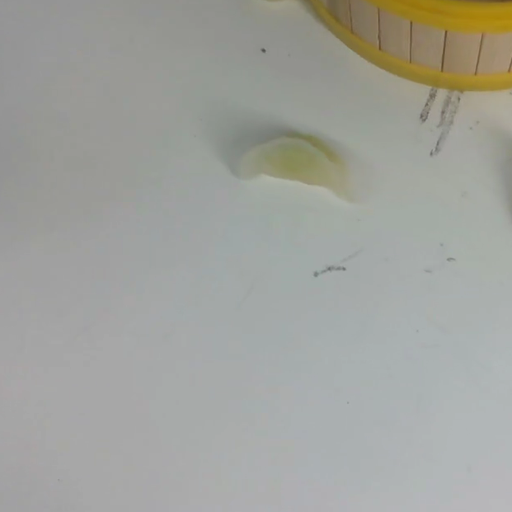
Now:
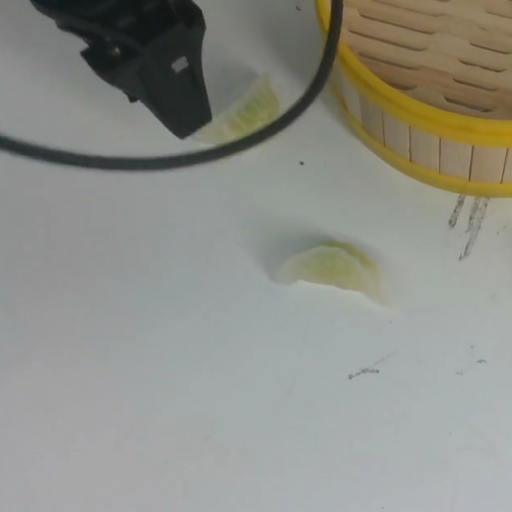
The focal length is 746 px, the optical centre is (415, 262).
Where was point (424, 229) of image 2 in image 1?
[393, 123]
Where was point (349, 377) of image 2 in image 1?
[314, 274]
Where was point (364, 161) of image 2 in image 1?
[330, 49]
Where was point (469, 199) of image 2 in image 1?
[442, 92]
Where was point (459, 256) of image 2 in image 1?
[430, 152]
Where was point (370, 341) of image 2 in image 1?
[336, 238]
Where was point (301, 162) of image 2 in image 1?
[263, 50]
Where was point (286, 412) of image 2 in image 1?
[249, 309]
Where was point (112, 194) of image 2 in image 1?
[61, 81]
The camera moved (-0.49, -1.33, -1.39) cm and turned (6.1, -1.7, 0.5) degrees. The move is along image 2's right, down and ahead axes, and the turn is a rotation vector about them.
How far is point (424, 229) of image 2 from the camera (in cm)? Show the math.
Match in image 1: (393, 123)
Lens distortion: small
With the camera's turn undone = (393, 123) rotated by (-6.1, 1.7, -0.5) degrees = (414, 204)
Shift in y = 204 - 229 = -25 px
Pixels from centre = 204 - 262 = -58 px
Depth = (focal length · move down - pixels from centre · move ahead) / shift = (746 · (-1.33) - (-58) · (-1.39)) / (-25) = (-992.18 - 80.62) / (-25) = -1072.8 / (-25) = 42.9 cm
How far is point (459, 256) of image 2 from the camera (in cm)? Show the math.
Match in image 1: (430, 152)
Lens distortion: small
With the camera's turn undone = (430, 152) rotated by (-6.1, 1.7, -0.5) degrees = (451, 232)
Shift in y = 232 - 256 = -24 px
Pixels from centre = 232 - 262 = -30 px
Depth = (focal length · move down - pixels from centre · move ahead) / shift = (746 · (-1.33) - (-30) · (-1.39)) / (-24) = (-992.18 - 41.7) / (-24) = -1033.88 / (-24) = 43.1 cm
